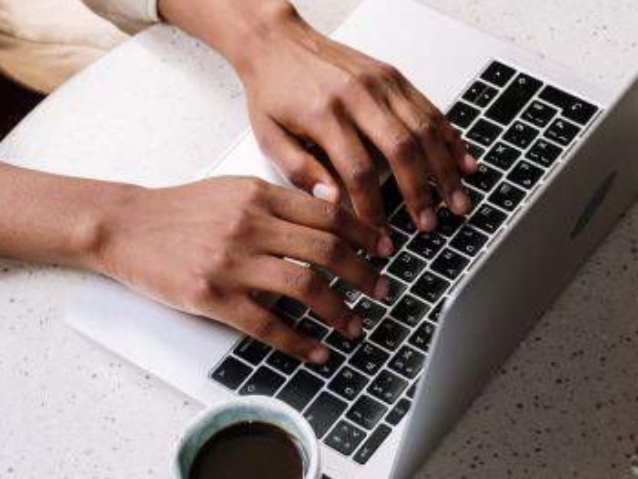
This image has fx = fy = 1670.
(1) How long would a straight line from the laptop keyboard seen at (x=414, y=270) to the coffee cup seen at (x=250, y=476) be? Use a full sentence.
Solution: Measured in 3D, the distance from the laptop keyboard seen at (x=414, y=270) to the coffee cup seen at (x=250, y=476) is 0.181 meters.
